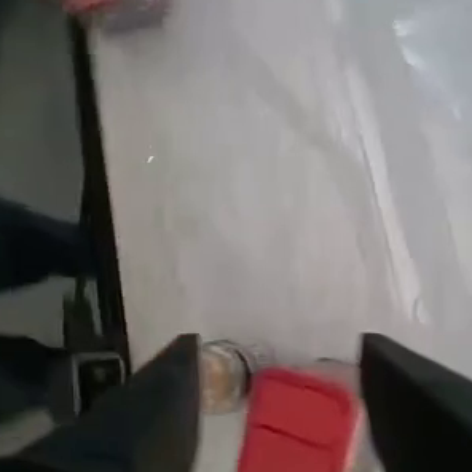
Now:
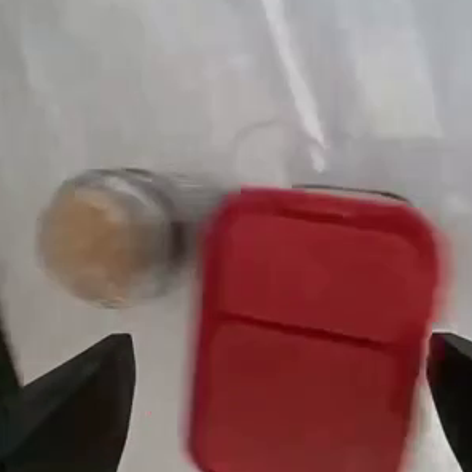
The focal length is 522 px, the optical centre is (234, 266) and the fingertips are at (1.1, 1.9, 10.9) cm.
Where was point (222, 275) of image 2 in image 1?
[263, 404]
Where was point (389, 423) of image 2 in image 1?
out of view
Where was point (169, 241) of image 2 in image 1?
[243, 382]
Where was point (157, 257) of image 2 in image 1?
[236, 390]
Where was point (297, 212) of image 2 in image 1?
[292, 383]
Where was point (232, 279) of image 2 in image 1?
[267, 407]
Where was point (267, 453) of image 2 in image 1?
out of view
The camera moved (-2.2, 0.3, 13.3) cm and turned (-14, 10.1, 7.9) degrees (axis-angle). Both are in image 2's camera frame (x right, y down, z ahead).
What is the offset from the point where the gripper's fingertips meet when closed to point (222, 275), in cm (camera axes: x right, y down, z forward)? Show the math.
Same point in image 1: (263, 404)
Lens distortion: small
Without the rotation = (263, 404) rotated by (14, -10.1, -7.9) degrees = (181, 275)
Disparity in x = 181 − 222 = -41 px
Pixels from centre = 181 − 234 = -53 px
Depth = (focal length × move right − pixels from centre × move ahead) / disparity = (522 × (-2.2) − (-53) × 13.3) / (-41) = (-1148.4 − (-704.9)) / (-41) = -443.5 / (-41) = 10.8 cm
Right of the camera = (x − centre x) × depth / focal length = (222 − 234) × 10.8 / 522 = -0.2 cm
Down from the camera = (y − centre y) × depth / focal length = (275 − 266) × 10.8 / 522 = 0.2 cm
From the fingertips = (right, down, depth) − fingertips = (-0.2, 0.2, 10.8) − (1.1, 1.9, 10.9) = (-1.3, -1.7, -0.1) cm
Between the fingers? maybe
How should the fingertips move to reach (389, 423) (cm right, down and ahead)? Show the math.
Same point in image 1: out of view, so can't triangulate
Depth by eye ≈ 10.5 cm
Right of the camera = (x − centre x) × depth / focal length = (389 − 234) × 10.5 / 522 = 3.1 cm
Down from the camera = (y − centre y) × depth / focal length = (423 − 266) × 10.5 / 522 = 3.2 cm
From the fingertips = (right, down, depth) − fingertips = (3.1, 3.2, 10.5) − (1.1, 1.9, 10.9) = (2.0, 1.3, -0.4) cm
Between the fingers? maybe
